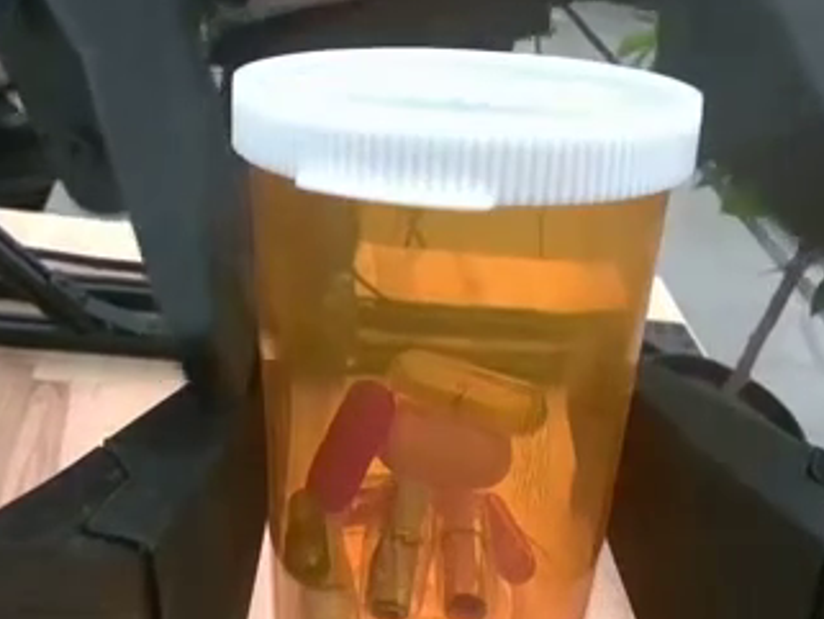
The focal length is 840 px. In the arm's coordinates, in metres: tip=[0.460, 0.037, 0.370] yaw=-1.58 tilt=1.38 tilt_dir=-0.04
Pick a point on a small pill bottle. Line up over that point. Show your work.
Small pill bottle: at (463, 173)
Where the gripper would land: (428, 374)
Gap right in the picture ≈ -0.010 m (measured in the arm's xy plane; from this camera angle, the point appears right of the landing spot)
Gap up in the picture ≈ -0.024 m (measured in the arm's xy plane; from this camera angle, the point appears above the landing spot)
Picture right, in the arm's axes = (cos(yaw), sin(yaw)) = (cos(-1.58), sin(-1.58)) = (-0.009, -1.000)
Picture up, in the arm's axes = (-sin(yaw), cos(yaw)) = (1.000, -0.009)
Move = gap right · picture right + gap up · picture up = -0.010 · (-0.009, -1.000) + (-0.024) · (1.000, -0.009) = (-0.024, 0.010) m
Target = tip + move = (0.460, 0.037) + (-0.024, 0.010) = (0.436, 0.047) m
Distance to move = √((-0.024)² + 0.010²) = 0.026 m
Lined up to begin with (within 0.02 m)? 0.026 ≥ 0.02, so no
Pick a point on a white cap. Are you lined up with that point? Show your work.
White cap: at (417, 127)
Where the gripper would land: (428, 374)
Gap right in the picture ≈ -0.014 m
Gap up in the picture ≈ -0.022 m (measured in the arm's xy plane; from this camera angle, the point appears above the landing spot)
Picture right, in the arm's axes = (cos(yaw), sin(yaw)) = (cos(-1.58), sin(-1.58)) = (-0.009, -1.000)
Picture up, in the arm's axes = (-sin(yaw), cos(yaw)) = (1.000, -0.009)
Move = gap right · picture right + gap up · picture up = -0.014 · (-0.009, -1.000) + (-0.022) · (1.000, -0.009) = (-0.022, 0.014) m
Target = tip + move = (0.460, 0.037) + (-0.022, 0.014) = (0.438, 0.051) m
Distance to move = √((-0.022)² + 0.014²) = 0.026 m
Lined up (within 0.02 m)? 0.026 ≥ 0.02, so no
